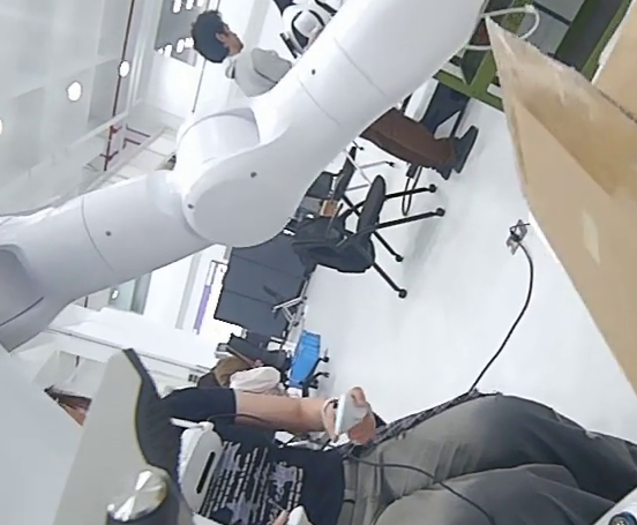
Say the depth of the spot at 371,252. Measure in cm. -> 353.4 cm
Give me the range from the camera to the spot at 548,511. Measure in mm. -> 766 mm
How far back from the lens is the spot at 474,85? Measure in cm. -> 179.9 cm
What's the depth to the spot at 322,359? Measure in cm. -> 457.5 cm
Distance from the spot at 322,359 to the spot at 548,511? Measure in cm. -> 384.4 cm
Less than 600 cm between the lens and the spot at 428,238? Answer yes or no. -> Yes
